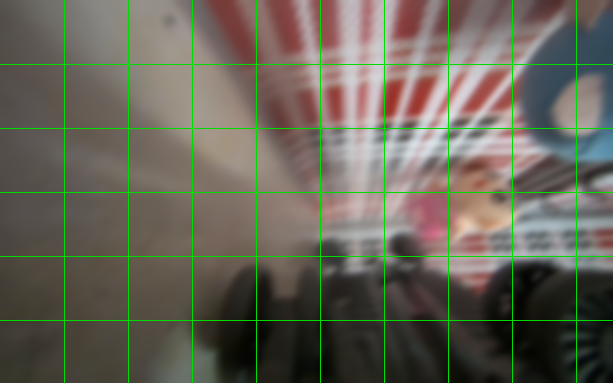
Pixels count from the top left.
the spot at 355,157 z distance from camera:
393 millimetres
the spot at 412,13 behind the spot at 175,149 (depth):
87 millimetres
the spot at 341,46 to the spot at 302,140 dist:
151 millimetres
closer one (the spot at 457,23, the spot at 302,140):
the spot at 457,23
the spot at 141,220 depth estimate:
74 millimetres
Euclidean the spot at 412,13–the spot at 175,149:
204 millimetres
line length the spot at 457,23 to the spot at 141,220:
254 millimetres
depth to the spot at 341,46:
204 millimetres
